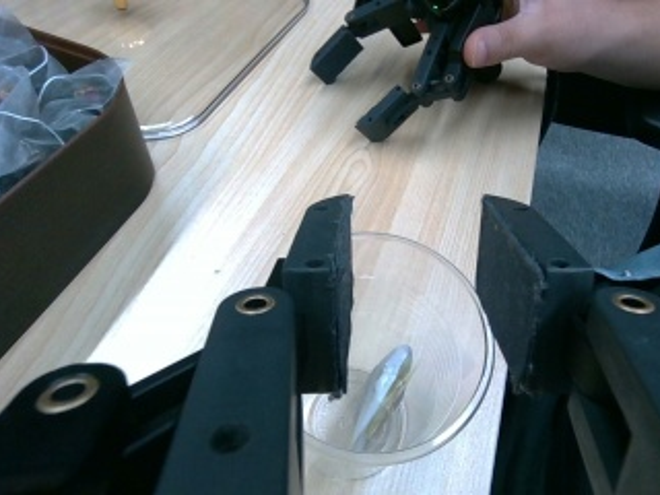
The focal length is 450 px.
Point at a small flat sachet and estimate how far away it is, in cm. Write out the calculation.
Position in the image: (382, 394)
Edges: (365, 386), (400, 404)
Span in the image = sqrt((400 - 365)^2 + (404 - 386)^2) = 39 px
Actual span ≈ 1.8 cm
Distance from the camera = focal length * actual span / span in the image = 450 * 1.8 / 39 = 20.8 cm
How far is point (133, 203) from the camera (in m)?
0.25
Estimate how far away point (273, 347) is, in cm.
6.6
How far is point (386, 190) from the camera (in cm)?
29.2
